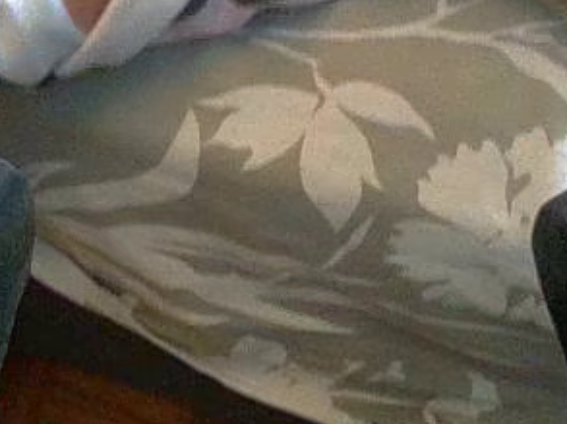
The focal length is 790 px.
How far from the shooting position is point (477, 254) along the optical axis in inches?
12.34

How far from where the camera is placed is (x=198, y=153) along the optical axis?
313 millimetres

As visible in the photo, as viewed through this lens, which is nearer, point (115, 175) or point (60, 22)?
point (60, 22)

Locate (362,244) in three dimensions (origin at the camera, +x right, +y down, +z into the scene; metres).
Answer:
(0.032, 0.013, 0.326)

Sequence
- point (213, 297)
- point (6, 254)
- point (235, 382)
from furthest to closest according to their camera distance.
point (235, 382) → point (213, 297) → point (6, 254)

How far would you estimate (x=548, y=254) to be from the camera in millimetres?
100

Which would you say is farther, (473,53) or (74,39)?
(473,53)

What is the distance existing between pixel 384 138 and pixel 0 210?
230 mm

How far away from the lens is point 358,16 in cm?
30.2

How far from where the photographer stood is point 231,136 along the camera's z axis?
12.15 inches

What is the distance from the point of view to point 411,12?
0.303 meters

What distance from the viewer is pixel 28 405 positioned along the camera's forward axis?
643 millimetres

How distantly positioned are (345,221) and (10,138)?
0.493 feet

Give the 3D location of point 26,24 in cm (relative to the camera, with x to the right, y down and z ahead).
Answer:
(-8.6, -6.3, 25.1)

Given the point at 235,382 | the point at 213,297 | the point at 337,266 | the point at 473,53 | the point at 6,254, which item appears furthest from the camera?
the point at 235,382

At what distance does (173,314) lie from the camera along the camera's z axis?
1.341 feet

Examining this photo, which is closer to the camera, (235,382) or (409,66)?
(409,66)

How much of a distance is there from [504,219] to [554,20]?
0.079 m

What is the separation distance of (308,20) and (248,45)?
2.5 cm

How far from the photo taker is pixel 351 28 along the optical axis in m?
0.302

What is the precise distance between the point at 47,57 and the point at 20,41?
1.2cm

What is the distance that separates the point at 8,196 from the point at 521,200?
24.5 centimetres

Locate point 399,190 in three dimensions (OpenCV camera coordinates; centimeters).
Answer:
(4.4, -0.8, 30.6)
